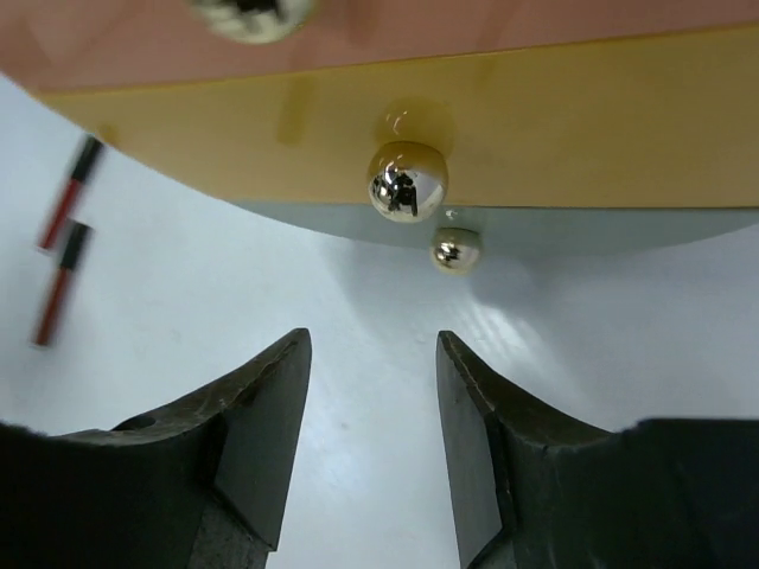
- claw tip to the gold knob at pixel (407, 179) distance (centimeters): 5.5
